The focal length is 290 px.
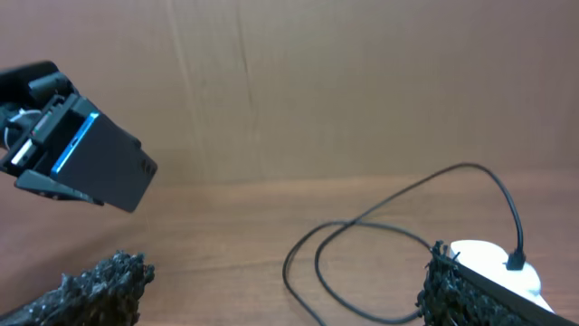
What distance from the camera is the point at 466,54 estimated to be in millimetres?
542

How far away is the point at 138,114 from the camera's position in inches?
26.62

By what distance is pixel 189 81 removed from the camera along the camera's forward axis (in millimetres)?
630

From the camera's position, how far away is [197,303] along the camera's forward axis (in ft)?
1.297

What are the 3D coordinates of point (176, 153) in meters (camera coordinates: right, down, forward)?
(-0.264, -0.020, 0.705)

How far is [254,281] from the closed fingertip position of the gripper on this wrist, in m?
0.356

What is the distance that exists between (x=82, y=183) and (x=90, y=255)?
31.2 centimetres

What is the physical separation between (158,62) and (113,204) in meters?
0.385

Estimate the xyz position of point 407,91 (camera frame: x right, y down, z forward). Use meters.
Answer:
(0.240, -0.140, 0.582)

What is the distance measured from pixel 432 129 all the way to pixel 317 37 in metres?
0.299

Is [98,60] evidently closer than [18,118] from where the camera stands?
No

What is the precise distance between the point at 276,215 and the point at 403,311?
278mm

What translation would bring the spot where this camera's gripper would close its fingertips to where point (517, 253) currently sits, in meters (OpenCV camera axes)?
(0.243, 0.061, 0.211)

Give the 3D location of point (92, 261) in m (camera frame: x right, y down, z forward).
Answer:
(-0.338, 0.173, 0.506)

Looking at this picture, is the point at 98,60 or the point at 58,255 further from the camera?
the point at 98,60

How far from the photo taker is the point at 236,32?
578 millimetres

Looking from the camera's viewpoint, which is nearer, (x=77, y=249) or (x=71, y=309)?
(x=71, y=309)

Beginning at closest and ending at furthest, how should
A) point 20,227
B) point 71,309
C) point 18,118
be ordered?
point 71,309 < point 18,118 < point 20,227

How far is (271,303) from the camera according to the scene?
381 millimetres

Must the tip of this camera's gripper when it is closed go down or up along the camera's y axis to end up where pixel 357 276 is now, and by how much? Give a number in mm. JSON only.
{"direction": "down", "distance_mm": 124}

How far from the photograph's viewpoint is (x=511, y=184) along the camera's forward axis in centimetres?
56.1

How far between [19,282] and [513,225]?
804 mm

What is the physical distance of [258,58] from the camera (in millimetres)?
594

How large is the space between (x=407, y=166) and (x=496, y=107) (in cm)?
20.0

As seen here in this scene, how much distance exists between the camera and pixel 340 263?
16.91 inches

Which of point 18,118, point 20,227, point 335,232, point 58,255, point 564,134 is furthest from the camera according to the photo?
point 20,227

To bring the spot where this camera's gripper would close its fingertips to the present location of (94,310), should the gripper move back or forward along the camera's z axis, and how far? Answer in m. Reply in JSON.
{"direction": "back", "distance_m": 0.022}
